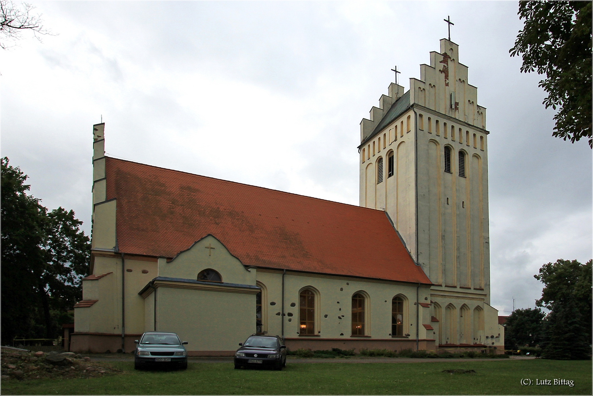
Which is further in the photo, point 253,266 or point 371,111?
point 371,111

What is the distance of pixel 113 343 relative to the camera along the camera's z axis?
21.2m

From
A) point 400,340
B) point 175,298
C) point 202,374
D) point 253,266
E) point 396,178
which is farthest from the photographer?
point 396,178

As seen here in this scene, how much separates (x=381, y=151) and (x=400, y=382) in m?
26.5

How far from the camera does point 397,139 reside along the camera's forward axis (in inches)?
1427

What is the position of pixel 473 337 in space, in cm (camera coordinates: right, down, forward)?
(1218, 959, 3381)

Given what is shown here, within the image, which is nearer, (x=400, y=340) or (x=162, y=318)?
(x=162, y=318)

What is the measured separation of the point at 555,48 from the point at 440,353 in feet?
68.5

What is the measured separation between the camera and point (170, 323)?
19828 mm

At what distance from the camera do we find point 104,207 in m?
22.8

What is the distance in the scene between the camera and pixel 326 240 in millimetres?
30141

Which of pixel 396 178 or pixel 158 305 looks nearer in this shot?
pixel 158 305

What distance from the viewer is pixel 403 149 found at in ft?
117

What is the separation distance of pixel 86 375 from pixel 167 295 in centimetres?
721

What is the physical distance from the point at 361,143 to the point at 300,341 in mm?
19711

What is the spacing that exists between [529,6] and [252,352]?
13.2 metres

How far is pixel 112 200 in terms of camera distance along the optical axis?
23.0 meters

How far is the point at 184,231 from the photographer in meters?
25.0

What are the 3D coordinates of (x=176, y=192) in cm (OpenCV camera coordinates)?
(-667, -30, 2733)

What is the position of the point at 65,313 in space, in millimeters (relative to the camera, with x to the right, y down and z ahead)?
(-20392, 10172, 43406)

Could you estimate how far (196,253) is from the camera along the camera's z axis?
21.5 meters

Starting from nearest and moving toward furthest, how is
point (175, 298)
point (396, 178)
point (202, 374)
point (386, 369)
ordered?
point (202, 374) < point (386, 369) < point (175, 298) < point (396, 178)

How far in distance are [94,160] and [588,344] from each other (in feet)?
105
